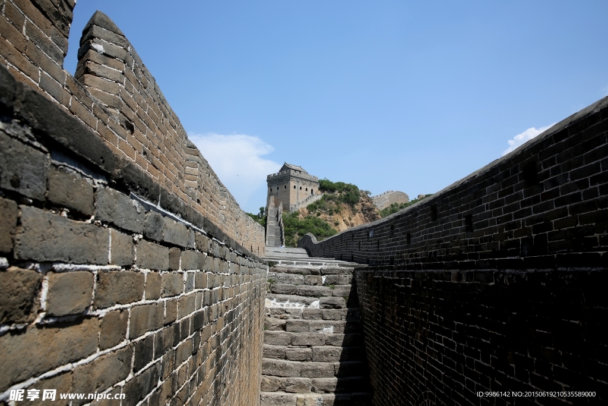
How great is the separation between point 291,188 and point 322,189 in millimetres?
4751

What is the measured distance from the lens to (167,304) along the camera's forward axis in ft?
6.64

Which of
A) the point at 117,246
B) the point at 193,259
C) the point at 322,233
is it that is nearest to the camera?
the point at 117,246

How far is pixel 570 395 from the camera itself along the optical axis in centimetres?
248

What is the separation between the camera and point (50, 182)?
3.62 feet

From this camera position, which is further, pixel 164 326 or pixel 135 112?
pixel 135 112

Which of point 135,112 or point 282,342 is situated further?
point 282,342

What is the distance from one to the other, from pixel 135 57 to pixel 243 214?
25.8 ft

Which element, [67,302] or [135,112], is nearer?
[67,302]

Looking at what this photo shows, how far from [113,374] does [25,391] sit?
1.58 ft

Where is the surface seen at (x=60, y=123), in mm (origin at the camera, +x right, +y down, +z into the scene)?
(-737, -241, 1130)

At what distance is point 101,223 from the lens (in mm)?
1380

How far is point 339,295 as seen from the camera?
10.1 m

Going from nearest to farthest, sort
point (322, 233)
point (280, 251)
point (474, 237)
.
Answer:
point (474, 237), point (280, 251), point (322, 233)

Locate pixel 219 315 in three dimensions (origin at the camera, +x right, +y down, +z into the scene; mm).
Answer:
(-766, 1022, 3379)

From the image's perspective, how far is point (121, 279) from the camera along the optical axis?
1.51m

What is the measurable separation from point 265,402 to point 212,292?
244 inches

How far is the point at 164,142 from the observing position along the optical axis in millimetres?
4562

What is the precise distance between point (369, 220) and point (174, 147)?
4762cm

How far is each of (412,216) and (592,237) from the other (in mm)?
4979

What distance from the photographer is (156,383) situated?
1855 mm

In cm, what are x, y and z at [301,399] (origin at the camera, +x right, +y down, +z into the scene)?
(-6, 430, 818)

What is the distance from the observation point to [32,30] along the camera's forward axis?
2203 mm
